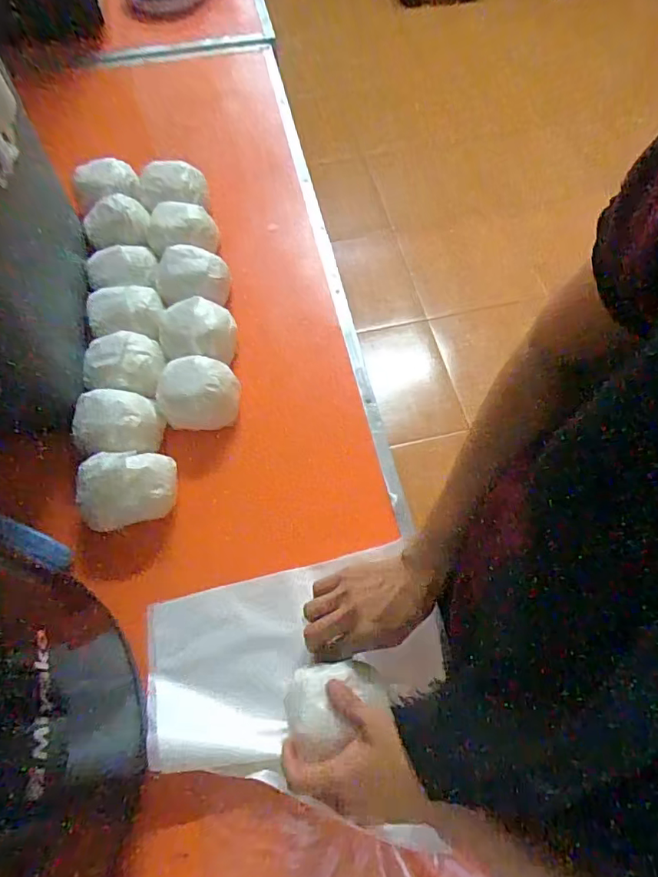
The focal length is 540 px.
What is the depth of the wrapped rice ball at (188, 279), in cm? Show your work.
Edge pixels: (156, 275), (230, 275)
Real size ≈ 8.9 cm
Apparent size = 230 - 156 = 74 px
Distance from the camera = focal length · real size / apparent size = 540 · 8.9 / 74 = 64.9 cm
